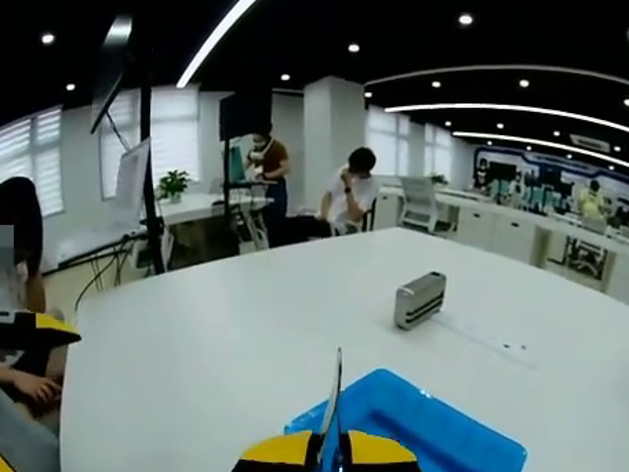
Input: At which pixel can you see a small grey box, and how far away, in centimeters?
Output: (x=420, y=300), 41.9 cm
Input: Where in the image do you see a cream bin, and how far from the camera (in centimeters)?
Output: Not visible.
